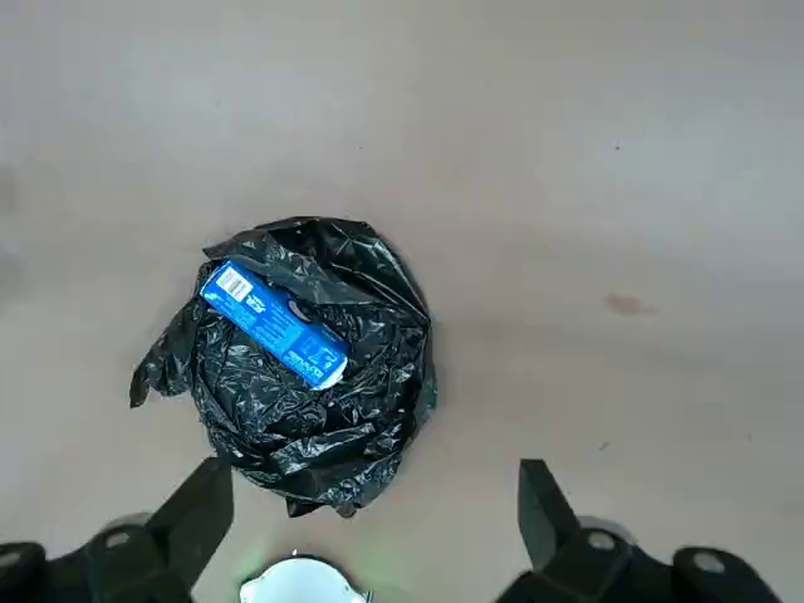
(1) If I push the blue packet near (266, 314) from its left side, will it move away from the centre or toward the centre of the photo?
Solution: toward the centre
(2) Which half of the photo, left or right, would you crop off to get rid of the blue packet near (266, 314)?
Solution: left
